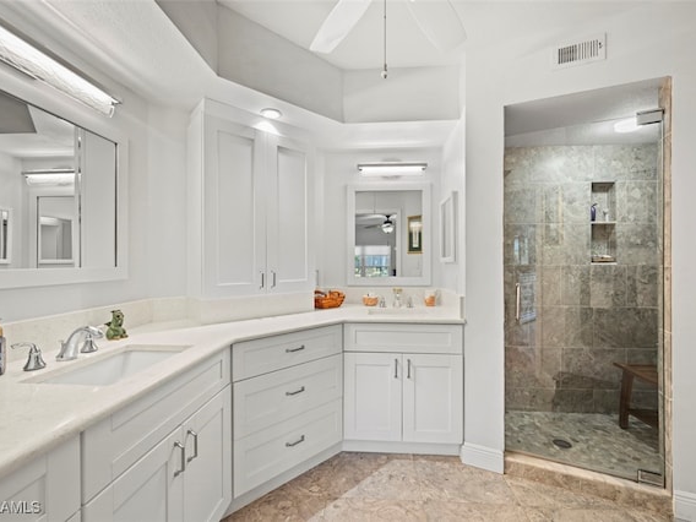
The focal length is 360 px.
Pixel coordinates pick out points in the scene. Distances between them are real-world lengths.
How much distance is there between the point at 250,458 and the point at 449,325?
1.39 m

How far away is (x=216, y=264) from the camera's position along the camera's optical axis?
2.23 meters

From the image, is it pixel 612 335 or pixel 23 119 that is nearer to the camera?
pixel 23 119

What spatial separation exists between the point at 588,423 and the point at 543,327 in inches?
26.4

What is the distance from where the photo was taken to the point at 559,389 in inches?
94.4

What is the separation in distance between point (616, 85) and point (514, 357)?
1.65m

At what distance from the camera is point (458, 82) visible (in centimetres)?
250

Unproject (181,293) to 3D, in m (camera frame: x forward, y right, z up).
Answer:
(2.36, -1.10, -0.22)

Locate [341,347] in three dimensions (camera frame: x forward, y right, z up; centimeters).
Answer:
(237, -5, -57)

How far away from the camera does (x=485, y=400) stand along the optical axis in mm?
2231

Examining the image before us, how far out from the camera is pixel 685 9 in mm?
1761

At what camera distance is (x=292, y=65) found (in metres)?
2.27

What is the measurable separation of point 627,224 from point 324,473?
2360mm

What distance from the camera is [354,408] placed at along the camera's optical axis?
7.84 ft

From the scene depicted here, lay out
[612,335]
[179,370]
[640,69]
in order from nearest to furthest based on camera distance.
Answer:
1. [179,370]
2. [640,69]
3. [612,335]

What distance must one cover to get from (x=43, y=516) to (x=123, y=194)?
1.72 m

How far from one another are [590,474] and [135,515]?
7.40 feet

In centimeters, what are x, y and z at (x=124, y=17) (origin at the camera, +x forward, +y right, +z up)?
(149, -93, 101)

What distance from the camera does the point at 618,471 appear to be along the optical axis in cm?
200

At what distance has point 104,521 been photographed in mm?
960

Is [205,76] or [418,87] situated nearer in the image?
[205,76]

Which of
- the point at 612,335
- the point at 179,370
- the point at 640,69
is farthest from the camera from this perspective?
the point at 612,335

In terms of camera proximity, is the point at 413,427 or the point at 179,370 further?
the point at 413,427
